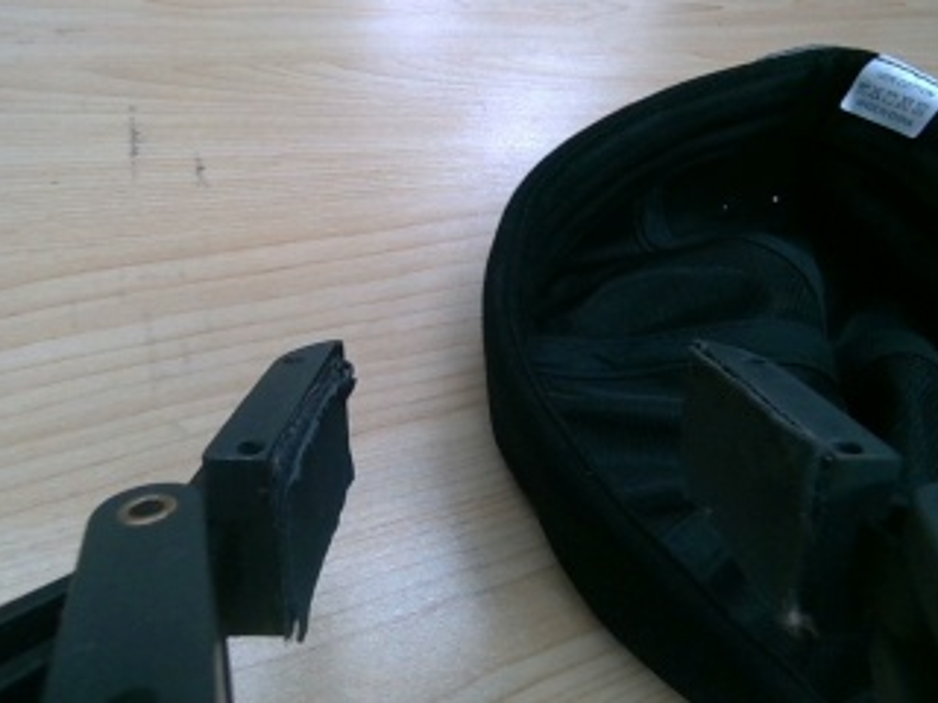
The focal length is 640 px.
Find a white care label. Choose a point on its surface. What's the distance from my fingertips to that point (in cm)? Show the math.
Where the fingertips would meet: at (505, 363), depth ≈ 11.2 cm
White care label: at (895, 95), depth ≈ 20.4 cm
Forward = object depth - fingertip depth = 20.4 - 11.2 = 9.2 cm
Right of the fingertips ≈ 13.5 cm
Down from the fingertips ≈ -8.5 cm
Distance = √(forward² + right² + down²) = √(9.2² + 13.5² + (-8.5)²) = 18.4 cm
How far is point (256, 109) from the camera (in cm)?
24.7
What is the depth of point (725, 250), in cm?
22.3
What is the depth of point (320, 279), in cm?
20.2
